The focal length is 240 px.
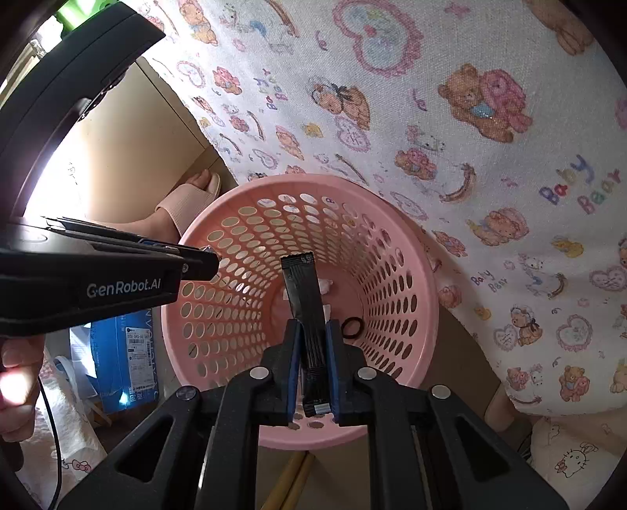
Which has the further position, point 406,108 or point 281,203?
point 281,203

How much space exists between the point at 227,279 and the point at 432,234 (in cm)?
23.5

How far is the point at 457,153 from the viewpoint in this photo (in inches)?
3.26

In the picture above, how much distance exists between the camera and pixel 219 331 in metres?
0.266

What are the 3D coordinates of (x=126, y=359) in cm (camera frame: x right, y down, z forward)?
(-35.4, 18.0, 32.9)

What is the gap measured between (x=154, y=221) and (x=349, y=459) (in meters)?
0.551

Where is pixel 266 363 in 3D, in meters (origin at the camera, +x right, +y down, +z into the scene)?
(-0.019, 0.039, 0.088)

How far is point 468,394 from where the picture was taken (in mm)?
300

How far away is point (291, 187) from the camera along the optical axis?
0.697 feet

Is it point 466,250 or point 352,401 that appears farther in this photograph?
point 466,250

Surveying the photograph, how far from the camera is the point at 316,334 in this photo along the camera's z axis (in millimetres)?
119

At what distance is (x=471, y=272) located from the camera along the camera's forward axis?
0.168 meters

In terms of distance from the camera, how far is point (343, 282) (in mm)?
390

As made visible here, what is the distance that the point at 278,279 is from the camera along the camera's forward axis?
39.5 centimetres

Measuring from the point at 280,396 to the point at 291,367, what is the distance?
0.017 m

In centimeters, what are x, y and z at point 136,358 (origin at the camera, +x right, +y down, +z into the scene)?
(-35.2, 18.8, 35.6)

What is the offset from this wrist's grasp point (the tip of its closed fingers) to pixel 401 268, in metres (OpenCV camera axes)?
(0.079, -0.033, 0.081)

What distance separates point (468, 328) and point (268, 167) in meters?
0.276

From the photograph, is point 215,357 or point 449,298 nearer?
point 449,298

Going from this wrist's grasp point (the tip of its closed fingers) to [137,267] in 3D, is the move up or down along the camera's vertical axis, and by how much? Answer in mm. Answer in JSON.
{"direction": "up", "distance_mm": 36}

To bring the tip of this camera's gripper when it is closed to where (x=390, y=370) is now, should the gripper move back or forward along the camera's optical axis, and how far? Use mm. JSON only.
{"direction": "forward", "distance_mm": 64}

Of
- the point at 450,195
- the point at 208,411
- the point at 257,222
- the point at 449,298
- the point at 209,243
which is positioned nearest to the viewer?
the point at 208,411

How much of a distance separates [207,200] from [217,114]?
0.263 meters

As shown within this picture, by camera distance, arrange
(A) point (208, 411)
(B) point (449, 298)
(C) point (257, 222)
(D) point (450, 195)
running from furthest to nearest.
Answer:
(C) point (257, 222) → (B) point (449, 298) → (D) point (450, 195) → (A) point (208, 411)

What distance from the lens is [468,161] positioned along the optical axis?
82mm

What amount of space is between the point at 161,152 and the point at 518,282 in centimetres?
53.1

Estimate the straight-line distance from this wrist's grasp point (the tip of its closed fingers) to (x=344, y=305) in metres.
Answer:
0.262
